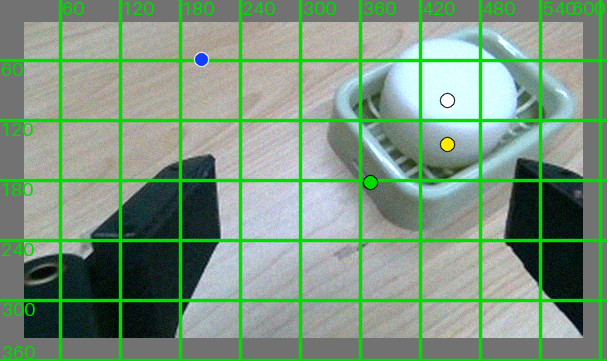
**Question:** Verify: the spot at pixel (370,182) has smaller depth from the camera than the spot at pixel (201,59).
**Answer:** yes

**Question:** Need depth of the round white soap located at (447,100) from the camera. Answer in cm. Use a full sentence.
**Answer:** In this image, the depth of the round white soap located at (447,100) is roughly 18.2 centimeters.

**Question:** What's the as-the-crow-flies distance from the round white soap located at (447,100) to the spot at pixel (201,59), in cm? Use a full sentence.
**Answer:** Going straight from the round white soap located at (447,100) to the spot at pixel (201,59) covers 16.3 centimeters.

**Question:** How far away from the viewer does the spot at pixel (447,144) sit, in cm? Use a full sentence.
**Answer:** The spot at pixel (447,144) is at a depth of 18.2 centimeters.

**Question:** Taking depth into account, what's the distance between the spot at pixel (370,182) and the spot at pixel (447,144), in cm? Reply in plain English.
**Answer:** Straight-line distance, the spot at pixel (370,182) to the spot at pixel (447,144): 4.4 centimeters.

